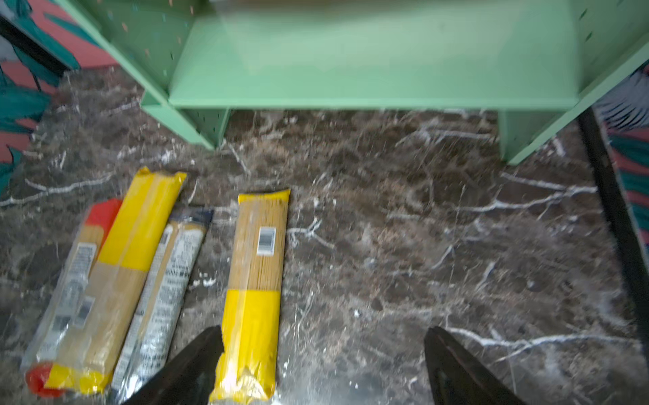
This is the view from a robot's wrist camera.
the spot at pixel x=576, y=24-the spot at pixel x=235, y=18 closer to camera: the spot at pixel x=576, y=24
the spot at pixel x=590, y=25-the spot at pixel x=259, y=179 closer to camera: the spot at pixel x=590, y=25
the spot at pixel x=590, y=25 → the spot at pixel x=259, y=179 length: 43.5 centimeters
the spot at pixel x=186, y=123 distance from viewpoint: 35.6 centimeters
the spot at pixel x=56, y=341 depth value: 33.6 centimeters
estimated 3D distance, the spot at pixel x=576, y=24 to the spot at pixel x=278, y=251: 42.8 centimeters
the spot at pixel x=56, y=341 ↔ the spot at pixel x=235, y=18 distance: 52.7 centimeters
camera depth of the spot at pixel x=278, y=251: 33.4 centimeters
